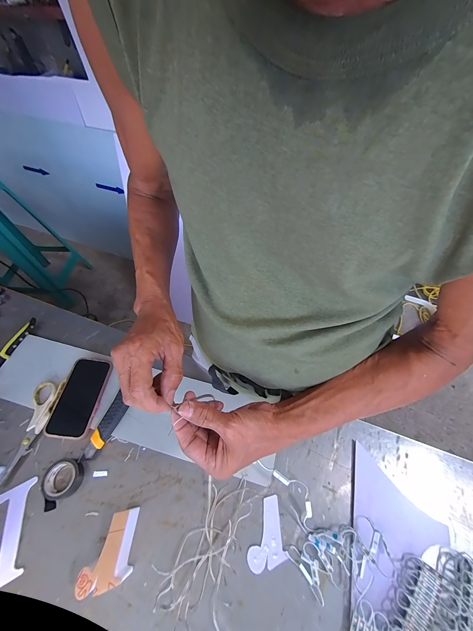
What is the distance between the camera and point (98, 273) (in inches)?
65.22

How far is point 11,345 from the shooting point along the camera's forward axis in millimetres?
542

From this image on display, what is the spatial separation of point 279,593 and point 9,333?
0.728m

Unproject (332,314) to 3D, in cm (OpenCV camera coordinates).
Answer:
(10.2, -0.1, 25.5)

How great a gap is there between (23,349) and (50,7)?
131.0 cm

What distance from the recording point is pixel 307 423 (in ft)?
0.887

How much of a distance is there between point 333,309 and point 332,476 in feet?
1.068

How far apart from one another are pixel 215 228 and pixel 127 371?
0.175 meters

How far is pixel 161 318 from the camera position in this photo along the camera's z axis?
0.949 ft

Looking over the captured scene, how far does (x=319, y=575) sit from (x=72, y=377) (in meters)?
0.536

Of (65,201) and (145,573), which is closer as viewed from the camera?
(145,573)

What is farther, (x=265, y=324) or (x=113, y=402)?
(x=113, y=402)

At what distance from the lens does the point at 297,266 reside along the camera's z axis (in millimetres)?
224

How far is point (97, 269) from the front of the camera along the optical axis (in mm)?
1661

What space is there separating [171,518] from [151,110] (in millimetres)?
533

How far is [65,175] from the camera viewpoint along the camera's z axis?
1.488 metres

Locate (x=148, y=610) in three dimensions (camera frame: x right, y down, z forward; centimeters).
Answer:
(-12.3, 41.2, 33.5)

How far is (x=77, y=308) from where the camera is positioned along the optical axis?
1484mm

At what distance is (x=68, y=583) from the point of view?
1.139ft

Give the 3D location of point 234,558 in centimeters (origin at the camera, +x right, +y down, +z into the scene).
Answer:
(-0.2, 36.0, 35.5)

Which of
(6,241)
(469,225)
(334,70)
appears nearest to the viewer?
(334,70)

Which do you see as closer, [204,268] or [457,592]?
[204,268]

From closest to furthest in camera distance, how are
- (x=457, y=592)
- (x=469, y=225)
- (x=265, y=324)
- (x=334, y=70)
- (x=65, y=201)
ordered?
(x=334, y=70) → (x=469, y=225) → (x=265, y=324) → (x=457, y=592) → (x=65, y=201)
